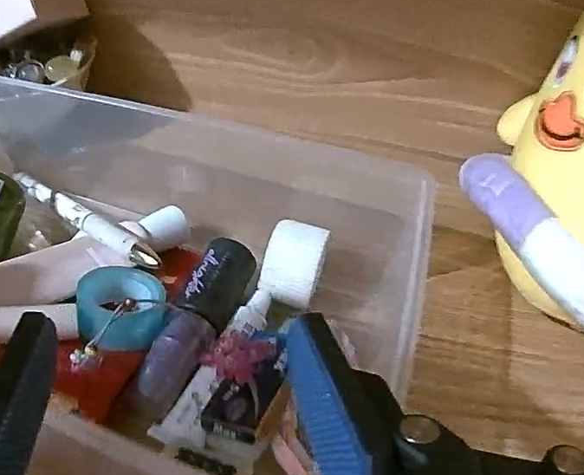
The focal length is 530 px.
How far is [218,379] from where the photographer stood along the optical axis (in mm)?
208

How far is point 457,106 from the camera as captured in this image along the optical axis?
1.143 feet

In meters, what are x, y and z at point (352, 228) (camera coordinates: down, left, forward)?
(-0.004, -0.030, 0.265)

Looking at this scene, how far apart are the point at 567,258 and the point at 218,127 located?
0.551ft

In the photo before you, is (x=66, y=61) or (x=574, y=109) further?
(x=66, y=61)

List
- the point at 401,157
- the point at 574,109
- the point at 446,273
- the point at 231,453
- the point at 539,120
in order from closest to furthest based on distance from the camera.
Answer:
the point at 231,453
the point at 574,109
the point at 539,120
the point at 446,273
the point at 401,157

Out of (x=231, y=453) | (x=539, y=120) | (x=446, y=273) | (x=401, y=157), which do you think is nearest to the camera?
(x=231, y=453)

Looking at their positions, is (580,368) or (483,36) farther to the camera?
(483,36)

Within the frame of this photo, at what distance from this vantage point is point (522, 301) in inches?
11.39

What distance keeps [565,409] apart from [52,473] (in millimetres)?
242

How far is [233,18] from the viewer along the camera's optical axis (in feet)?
1.10

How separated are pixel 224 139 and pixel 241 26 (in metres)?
0.13

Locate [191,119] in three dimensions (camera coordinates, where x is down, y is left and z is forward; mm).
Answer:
(-56, 47, 246)

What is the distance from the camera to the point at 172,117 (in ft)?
0.81

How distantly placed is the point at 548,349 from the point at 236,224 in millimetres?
186

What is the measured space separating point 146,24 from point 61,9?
6.4 cm

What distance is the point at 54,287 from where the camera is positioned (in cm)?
22.3

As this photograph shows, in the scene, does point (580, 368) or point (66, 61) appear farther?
point (66, 61)

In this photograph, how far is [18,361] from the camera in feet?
0.30

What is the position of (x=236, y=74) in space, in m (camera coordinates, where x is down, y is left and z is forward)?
(-0.114, 0.036, 0.363)

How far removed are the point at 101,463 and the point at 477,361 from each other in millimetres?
185

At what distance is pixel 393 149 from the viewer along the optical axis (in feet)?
1.24

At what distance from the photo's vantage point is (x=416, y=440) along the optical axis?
0.268ft
